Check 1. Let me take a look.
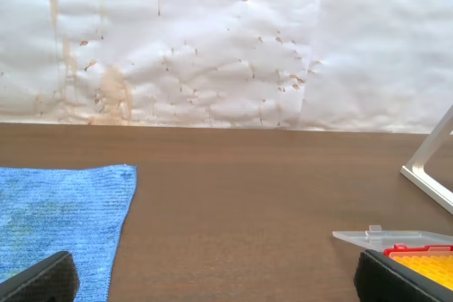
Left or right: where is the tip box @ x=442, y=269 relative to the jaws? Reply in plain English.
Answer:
In this image, the tip box @ x=442, y=269 sits on the gripper's right.
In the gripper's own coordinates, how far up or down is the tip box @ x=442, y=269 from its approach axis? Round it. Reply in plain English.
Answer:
Seen from the wrist camera, the tip box @ x=442, y=269 sits off the gripper axis vertically, at 14 cm down.
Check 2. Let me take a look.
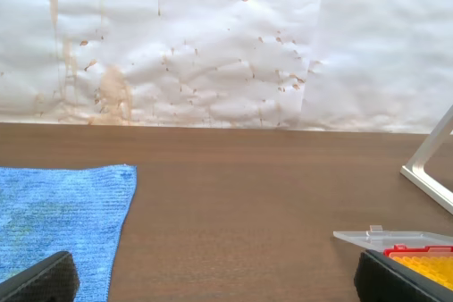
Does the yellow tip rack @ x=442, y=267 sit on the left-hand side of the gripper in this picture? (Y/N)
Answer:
N
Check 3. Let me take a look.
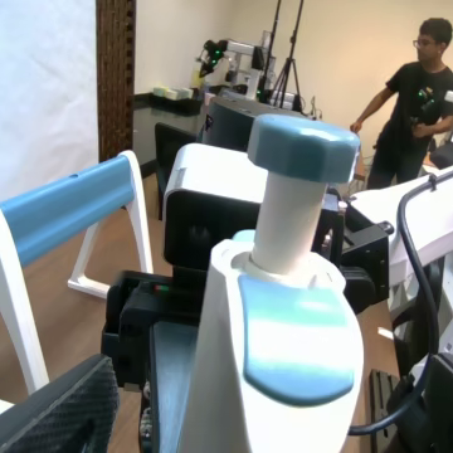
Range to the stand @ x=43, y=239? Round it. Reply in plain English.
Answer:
The stand @ x=43, y=239 is at a depth of 46 cm.
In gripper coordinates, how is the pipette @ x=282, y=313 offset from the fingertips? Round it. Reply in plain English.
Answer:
For the tool tip to get to the pipette @ x=282, y=313, move it 0 cm to the right, 3 cm up and 1 cm back.
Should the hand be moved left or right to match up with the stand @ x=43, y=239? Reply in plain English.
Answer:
In this image, the stand @ x=43, y=239 sits on the gripper's left.
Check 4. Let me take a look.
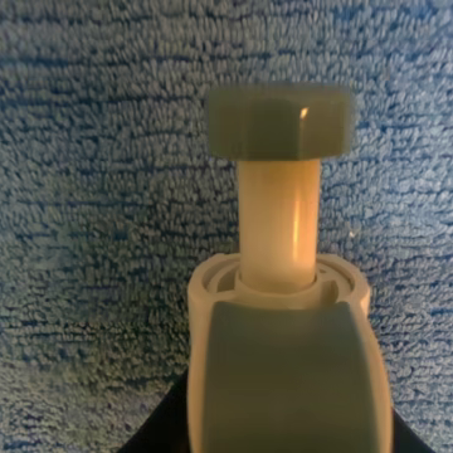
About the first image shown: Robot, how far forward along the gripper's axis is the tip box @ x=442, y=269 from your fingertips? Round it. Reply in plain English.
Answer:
Measured along the approach axis, the fingertips are short of the tip box @ x=442, y=269 by 14 cm.
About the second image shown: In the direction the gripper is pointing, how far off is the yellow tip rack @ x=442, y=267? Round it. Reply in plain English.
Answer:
Depth-wise, along the approach, the yellow tip rack @ x=442, y=267 lies in front of the fingers by 15 cm.
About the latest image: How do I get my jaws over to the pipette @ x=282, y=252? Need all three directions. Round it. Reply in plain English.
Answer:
In the end effector's own frame, reaching the pipette @ x=282, y=252 takes a move of 0 cm to the right, 4 cm up and 1 cm back.
